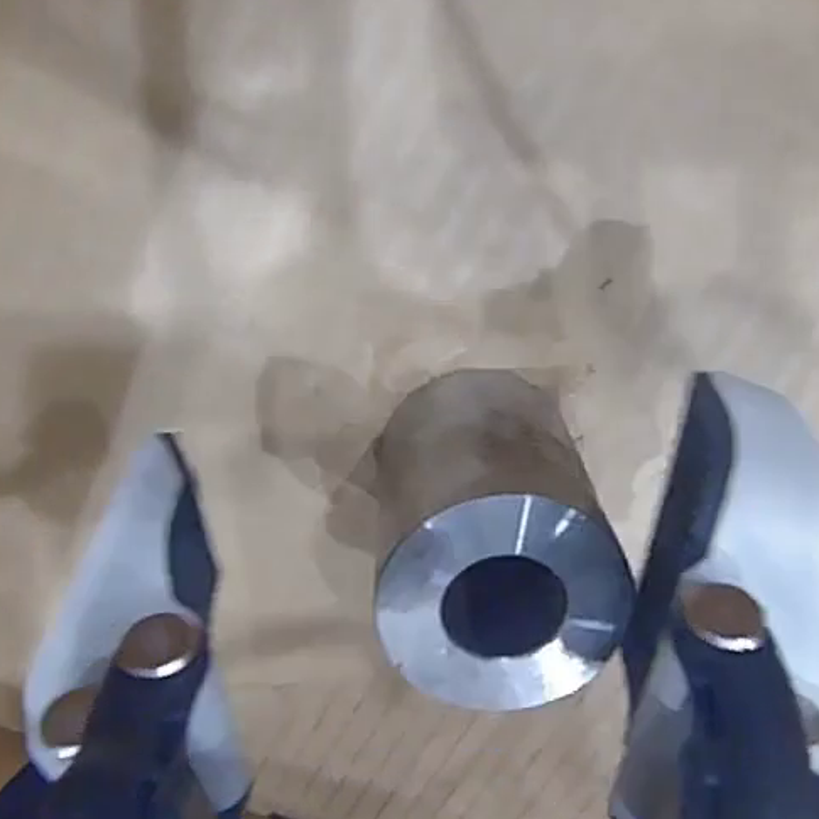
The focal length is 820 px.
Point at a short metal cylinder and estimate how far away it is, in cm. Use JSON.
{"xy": [502, 607], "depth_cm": 11.5}
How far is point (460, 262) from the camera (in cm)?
15.3
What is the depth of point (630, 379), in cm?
16.4
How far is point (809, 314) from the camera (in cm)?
16.0
